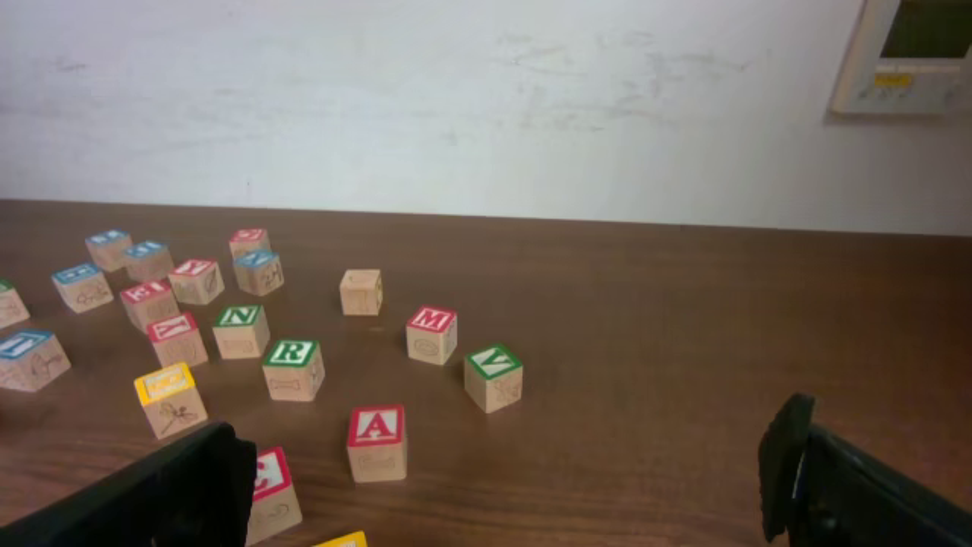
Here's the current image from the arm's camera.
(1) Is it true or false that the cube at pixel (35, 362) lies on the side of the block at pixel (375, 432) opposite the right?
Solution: True
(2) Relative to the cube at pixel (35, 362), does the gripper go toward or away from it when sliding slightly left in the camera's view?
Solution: Toward
